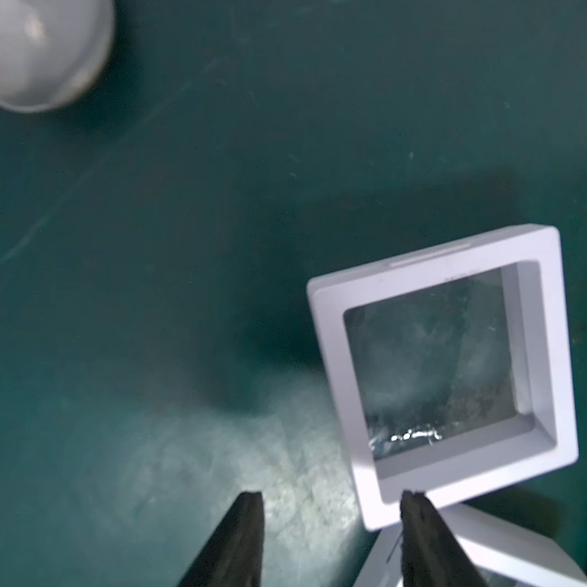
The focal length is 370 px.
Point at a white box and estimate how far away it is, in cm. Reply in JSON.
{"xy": [503, 453], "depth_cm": 11.1}
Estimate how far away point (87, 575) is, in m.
0.115
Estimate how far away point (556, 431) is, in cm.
10.9
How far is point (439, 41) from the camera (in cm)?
10.2
